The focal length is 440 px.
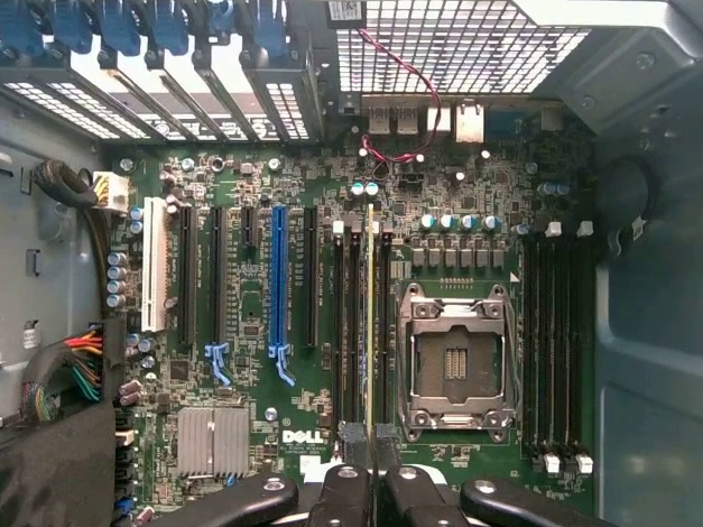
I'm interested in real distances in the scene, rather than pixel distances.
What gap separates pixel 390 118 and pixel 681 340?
20.3 centimetres

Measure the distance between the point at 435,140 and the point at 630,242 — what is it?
0.433 ft

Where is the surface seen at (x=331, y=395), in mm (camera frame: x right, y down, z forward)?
(-13, 87, 290)

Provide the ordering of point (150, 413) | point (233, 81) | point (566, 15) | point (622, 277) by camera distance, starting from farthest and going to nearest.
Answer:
point (150, 413), point (622, 277), point (233, 81), point (566, 15)

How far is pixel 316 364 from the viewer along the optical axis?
0.291m

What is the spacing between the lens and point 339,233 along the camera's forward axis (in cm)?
27.7

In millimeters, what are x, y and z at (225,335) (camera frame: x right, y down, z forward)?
(-83, 48, 292)

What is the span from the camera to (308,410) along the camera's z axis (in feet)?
0.952

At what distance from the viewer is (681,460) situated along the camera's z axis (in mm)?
215

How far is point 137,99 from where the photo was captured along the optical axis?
0.738ft

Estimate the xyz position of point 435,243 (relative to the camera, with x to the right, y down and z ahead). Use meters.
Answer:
(0.056, -0.013, 0.293)

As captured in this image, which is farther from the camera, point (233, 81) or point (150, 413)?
point (150, 413)

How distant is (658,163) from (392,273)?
159 millimetres

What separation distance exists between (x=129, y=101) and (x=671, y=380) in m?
0.313

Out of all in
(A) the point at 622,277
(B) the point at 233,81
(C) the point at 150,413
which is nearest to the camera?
(B) the point at 233,81

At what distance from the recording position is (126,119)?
251 mm

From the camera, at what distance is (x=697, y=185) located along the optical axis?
8.22 inches

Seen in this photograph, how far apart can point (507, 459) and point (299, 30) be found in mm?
279

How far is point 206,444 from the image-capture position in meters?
0.281

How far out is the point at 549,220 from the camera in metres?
0.291

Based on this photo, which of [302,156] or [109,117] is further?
[302,156]

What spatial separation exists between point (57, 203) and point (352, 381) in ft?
0.676

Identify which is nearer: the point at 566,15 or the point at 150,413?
the point at 566,15
